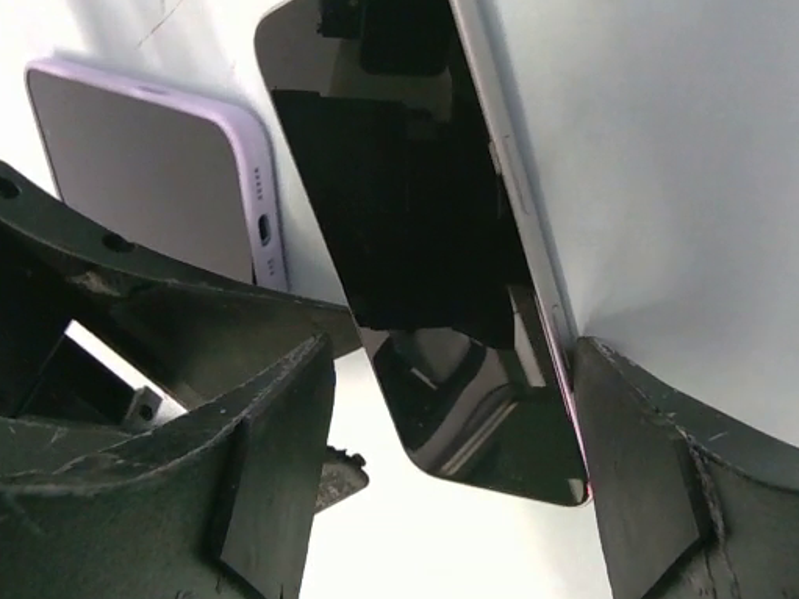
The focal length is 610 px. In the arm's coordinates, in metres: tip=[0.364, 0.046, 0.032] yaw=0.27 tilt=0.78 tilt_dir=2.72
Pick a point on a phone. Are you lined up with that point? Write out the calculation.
Phone: pixel (377, 60)
Where the gripper would land if lowered vertically: (481, 330)
Error right in the picture ≈ -0.027 m
Error up in the picture ≈ 0.066 m
Picture right, in the arm's axes = (cos(yaw), sin(yaw)) = (cos(0.27), sin(0.27)) = (0.964, 0.267)
Picture up, in the arm's axes = (-sin(yaw), cos(yaw)) = (-0.267, 0.964)
Move = error right × picture right + error up × picture up = -0.027 × (0.964, 0.267) + 0.066 × (-0.267, 0.964) = (-0.044, 0.056) m
Goal = tip + move = (0.364, 0.046) + (-0.044, 0.056) = (0.320, 0.102) m
Distance to move = √((-0.044)² + 0.056²) = 0.071 m
Lined up (within 0.02 m)? 0.071 ≥ 0.02, so no
